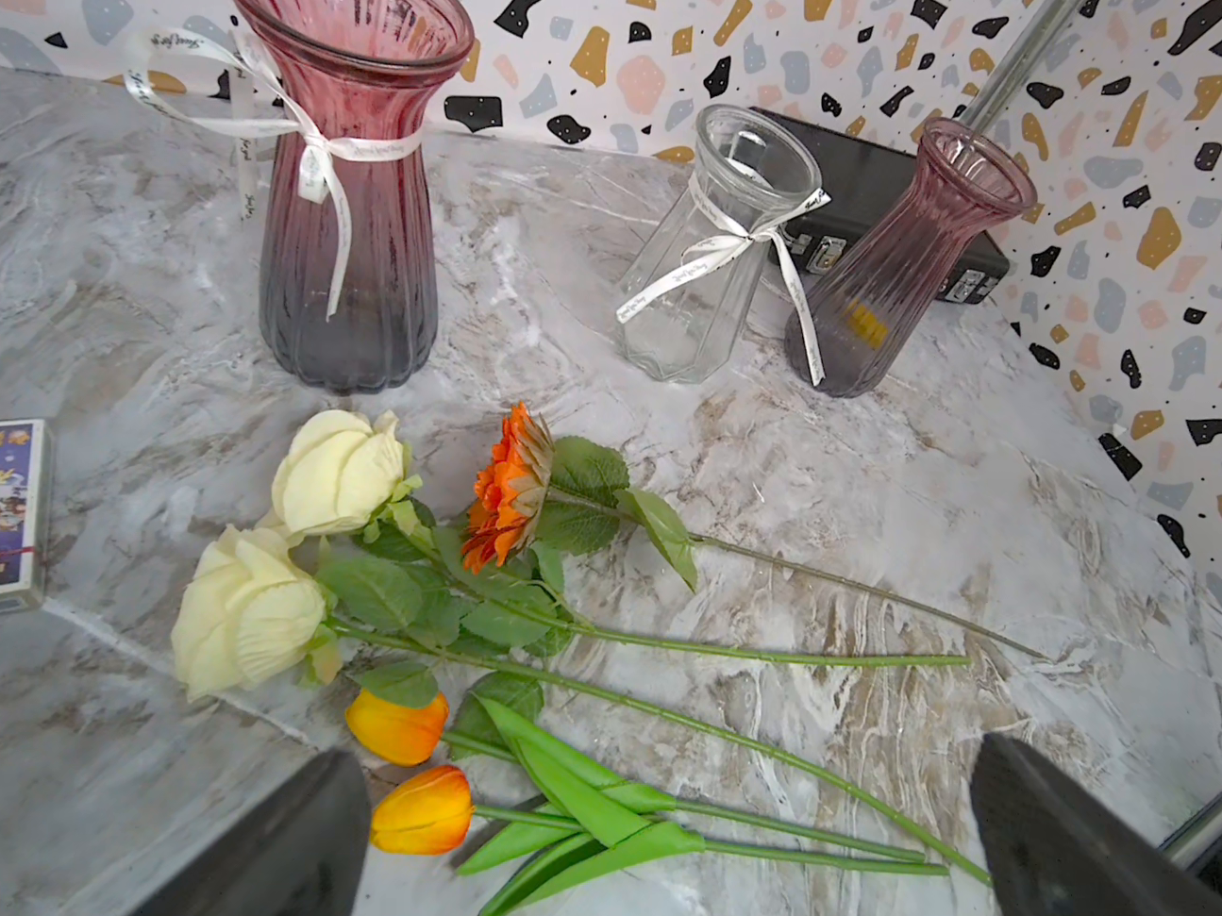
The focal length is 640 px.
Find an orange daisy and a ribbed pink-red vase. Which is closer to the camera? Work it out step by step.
Orange daisy: pixel (509, 486), depth: about 33.5 cm
Ribbed pink-red vase: pixel (358, 23), depth: about 29.4 cm
Depths: 29.4 < 33.5
Closer: ribbed pink-red vase
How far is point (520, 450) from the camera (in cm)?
35.0
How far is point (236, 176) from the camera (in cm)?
46.5
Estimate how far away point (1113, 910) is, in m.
0.065
